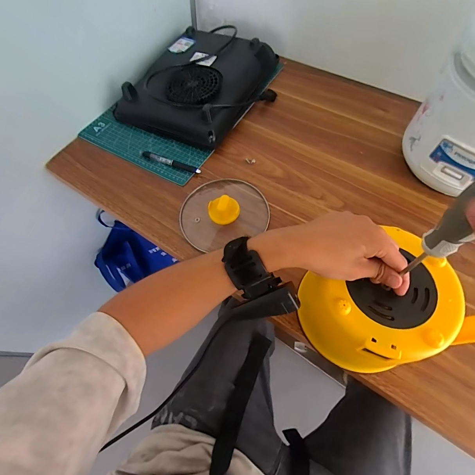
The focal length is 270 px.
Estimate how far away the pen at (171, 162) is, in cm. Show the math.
Edges: (141, 152), (200, 173)
True size across the line of sight ≈ 13.1 cm
Apparent size = √((200 − 141)² + (173 − 152)²) = 63 px
Distance = focal length × true size / apparent size = 270 × 13.1 / 63 = 56.1 cm
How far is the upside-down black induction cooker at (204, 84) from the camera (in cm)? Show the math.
Edges: (149, 132), (258, 39)
True size across the line of sight ≈ 34.0 cm
Apparent size = √((258 − 149)² + (132 − 39)²) = 143 px
Distance = focal length × true size / apparent size = 270 × 34.0 / 143 = 64.2 cm
